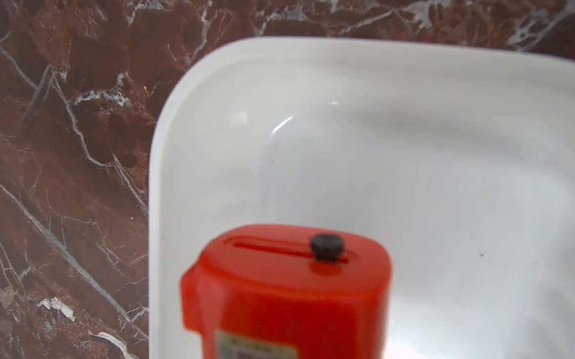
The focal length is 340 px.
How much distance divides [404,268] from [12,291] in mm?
376

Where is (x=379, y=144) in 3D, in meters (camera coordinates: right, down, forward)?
(0.042, -0.014, 0.158)

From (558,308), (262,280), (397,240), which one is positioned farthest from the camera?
(397,240)

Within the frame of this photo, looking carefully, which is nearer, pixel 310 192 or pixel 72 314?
pixel 310 192

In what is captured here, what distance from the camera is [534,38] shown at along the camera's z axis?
0.132 meters

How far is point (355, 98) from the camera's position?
0.159 meters

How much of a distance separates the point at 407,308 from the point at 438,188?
0.057 m

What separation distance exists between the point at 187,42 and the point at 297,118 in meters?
0.080

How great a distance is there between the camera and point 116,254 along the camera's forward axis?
255 mm

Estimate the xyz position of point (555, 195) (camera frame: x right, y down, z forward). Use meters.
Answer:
(0.103, 0.006, 0.131)

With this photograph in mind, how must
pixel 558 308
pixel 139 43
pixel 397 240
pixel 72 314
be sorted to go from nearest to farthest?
pixel 558 308
pixel 397 240
pixel 139 43
pixel 72 314

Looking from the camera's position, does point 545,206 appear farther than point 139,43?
No

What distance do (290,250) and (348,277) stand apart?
0.012m

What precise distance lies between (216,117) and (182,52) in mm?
77

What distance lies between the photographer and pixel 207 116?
0.459 feet

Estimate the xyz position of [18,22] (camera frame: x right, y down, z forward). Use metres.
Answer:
(-0.197, -0.106, 0.261)

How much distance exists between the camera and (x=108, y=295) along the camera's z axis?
0.267 m

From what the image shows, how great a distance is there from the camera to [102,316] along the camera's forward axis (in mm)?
275

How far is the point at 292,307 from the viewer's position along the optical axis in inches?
2.06

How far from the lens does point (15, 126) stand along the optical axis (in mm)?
283

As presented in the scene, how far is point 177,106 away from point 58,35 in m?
0.180

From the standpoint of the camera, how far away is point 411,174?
0.154 meters

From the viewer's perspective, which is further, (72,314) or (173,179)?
(72,314)
